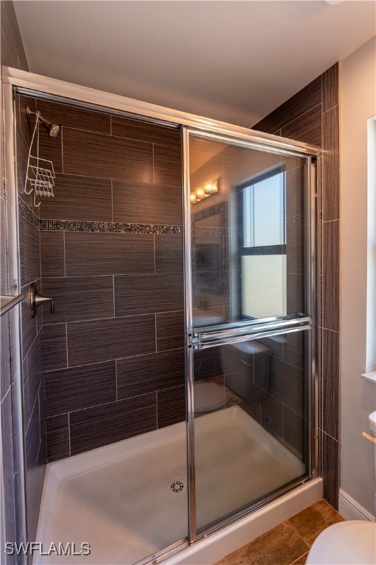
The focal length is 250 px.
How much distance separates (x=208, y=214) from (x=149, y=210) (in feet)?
2.72

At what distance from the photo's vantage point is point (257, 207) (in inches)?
51.2

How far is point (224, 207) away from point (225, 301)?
1.51ft

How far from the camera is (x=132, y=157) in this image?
70.1 inches

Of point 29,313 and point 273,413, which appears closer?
point 29,313

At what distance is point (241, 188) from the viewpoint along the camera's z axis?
1260 millimetres

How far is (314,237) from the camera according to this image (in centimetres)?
145

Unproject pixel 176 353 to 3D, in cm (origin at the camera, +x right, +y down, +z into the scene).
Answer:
(-9, 57, 200)

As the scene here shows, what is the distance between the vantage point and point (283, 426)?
148 cm

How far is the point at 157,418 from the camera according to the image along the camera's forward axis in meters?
1.96

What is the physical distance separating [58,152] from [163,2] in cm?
99

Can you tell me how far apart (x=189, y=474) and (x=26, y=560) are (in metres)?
0.71

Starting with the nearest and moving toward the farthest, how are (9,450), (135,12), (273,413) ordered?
(9,450), (135,12), (273,413)

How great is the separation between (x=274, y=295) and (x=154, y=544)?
4.55 ft

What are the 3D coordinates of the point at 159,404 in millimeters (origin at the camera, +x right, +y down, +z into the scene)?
(-226, 961, 1965)

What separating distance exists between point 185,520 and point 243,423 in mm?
604

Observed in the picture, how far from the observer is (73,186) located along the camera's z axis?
1630 mm

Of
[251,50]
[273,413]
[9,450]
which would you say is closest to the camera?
[9,450]

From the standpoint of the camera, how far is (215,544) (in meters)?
1.15

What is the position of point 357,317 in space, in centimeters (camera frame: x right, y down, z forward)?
(85, 18, 126)

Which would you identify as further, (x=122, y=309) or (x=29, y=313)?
(x=122, y=309)

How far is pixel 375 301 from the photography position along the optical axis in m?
1.24

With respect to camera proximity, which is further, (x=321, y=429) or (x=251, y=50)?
(x=321, y=429)
